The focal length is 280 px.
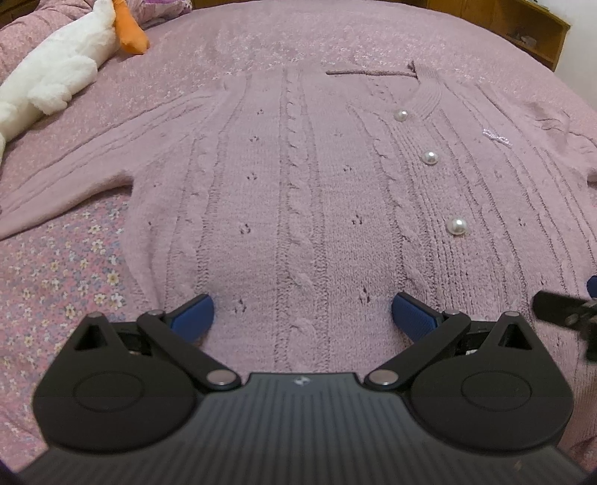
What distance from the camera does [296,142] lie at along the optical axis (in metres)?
0.224

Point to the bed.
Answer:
[56,269]

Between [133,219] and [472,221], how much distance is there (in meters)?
0.242

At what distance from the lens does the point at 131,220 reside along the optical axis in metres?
0.176

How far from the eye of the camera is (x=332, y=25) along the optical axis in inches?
22.01

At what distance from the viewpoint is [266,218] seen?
17.9cm

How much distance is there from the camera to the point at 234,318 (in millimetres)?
143

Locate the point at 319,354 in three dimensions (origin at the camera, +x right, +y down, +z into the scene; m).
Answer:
(0.008, 0.058, 0.130)

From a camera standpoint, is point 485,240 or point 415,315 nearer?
point 415,315

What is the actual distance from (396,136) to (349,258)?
0.442ft

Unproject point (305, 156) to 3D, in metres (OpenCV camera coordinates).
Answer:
(0.001, -0.062, 0.214)

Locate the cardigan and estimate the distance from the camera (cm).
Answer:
(299, 194), 19.0 cm

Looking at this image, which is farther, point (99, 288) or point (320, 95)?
point (320, 95)

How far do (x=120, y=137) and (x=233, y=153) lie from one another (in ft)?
0.581

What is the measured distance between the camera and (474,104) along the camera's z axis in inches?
11.43

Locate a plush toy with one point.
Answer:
(49,82)

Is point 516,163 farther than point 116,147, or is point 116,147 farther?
point 116,147

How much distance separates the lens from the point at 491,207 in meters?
0.184

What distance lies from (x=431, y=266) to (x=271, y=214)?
10.5cm

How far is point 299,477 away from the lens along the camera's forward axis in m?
0.034
